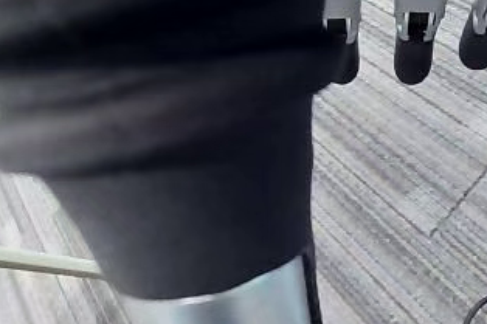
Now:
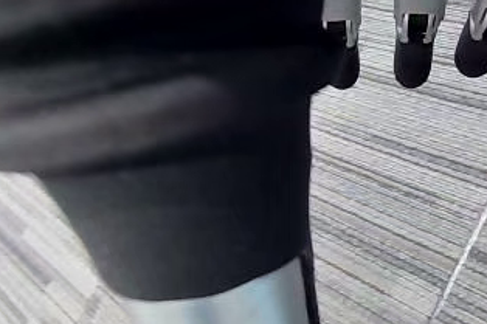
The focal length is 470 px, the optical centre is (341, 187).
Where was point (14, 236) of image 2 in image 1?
hidden
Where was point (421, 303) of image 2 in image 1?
out of view
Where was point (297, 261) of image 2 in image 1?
on the gripper
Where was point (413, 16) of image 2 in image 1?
on the gripper
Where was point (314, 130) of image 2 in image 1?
out of view
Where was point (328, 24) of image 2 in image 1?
on the gripper
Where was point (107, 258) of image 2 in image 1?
on the gripper
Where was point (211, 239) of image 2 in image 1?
on the gripper
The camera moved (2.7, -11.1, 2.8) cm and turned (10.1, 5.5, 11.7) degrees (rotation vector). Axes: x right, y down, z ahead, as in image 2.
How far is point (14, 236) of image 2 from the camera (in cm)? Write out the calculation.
Match in image 1: hidden, so can't triangulate
Depth by eye ≈ 87.3 cm
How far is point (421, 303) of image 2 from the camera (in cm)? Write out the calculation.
Match in image 1: out of view, so can't triangulate
Depth by eye ≈ 48.0 cm
